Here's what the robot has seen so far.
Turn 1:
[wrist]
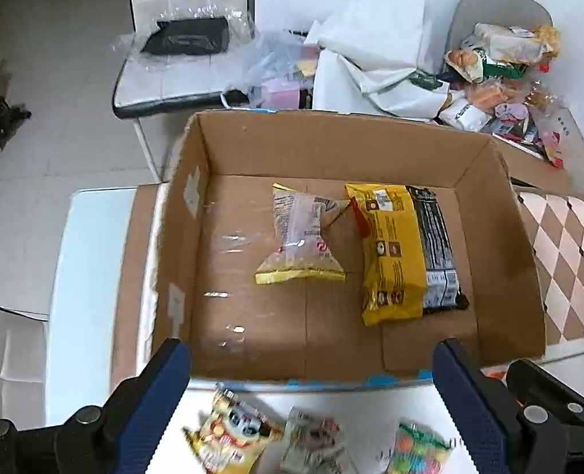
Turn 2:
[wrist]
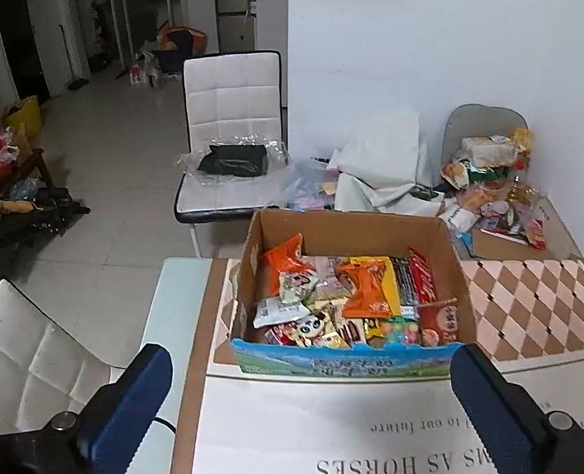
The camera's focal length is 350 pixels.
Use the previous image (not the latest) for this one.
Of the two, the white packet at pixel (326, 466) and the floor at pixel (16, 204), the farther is the floor.
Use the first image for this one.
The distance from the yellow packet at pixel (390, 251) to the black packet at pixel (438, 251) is 5.7 centimetres.
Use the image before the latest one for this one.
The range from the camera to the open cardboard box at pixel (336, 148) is 36.9 centimetres.
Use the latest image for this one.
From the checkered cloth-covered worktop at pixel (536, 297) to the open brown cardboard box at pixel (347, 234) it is 41.4 centimetres.
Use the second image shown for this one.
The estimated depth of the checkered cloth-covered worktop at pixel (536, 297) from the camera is 57.7 centimetres.
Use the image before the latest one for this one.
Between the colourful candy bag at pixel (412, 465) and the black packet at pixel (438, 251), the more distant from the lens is the black packet.
